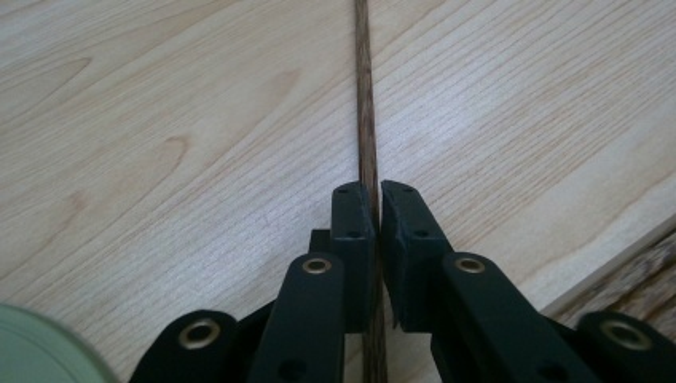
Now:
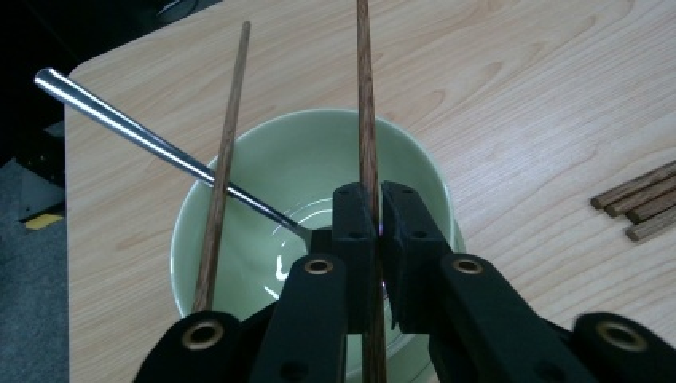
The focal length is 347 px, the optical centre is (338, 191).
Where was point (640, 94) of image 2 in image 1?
[525, 134]
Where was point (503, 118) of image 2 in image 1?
[286, 197]
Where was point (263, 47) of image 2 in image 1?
out of view
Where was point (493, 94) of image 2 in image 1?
[275, 142]
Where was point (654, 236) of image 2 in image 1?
out of view
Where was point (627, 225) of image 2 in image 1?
out of view
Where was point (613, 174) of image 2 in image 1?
hidden
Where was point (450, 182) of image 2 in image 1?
hidden
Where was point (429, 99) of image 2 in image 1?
[158, 158]
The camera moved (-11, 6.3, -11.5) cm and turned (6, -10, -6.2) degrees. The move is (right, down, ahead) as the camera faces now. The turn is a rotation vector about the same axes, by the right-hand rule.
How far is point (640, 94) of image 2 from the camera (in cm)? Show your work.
Match in image 1: (525, 134)
Lens distortion: small
Corrected for the turn = (525, 134) rotated by (-6, 10, 6.2) degrees = (614, 192)
Parallax in y = 192 − 94 = 98 px
Pixels from centre = 192 − 191 = 1 px
Depth = (focal length × move down − pixels from centre × move ahead) ÷ parallax = (347 × 6.3 − 1 × (-11.5)) ÷ 98 = (2186.1 − (-11.5)) ÷ 98 = 2197.6 ÷ 98 = 22.4 cm
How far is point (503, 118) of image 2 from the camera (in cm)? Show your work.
Match in image 1: (286, 197)
Lens distortion: small
Corrected for the turn = (286, 197) rotated by (-6, 10, 6.2) degrees = (344, 231)
Parallax in x = 344 − 503 = -159 px
Pixels from centre = 344 − 338 = 6 px
Depth = (focal length × move right − pixels from centre × move ahead) ÷ parallax = (347 × (-11) − 6 × (-11.5)) ÷ (-159) = (-3817 − (-69)) ÷ (-159) = -3748 ÷ (-159) = 23.6 cm
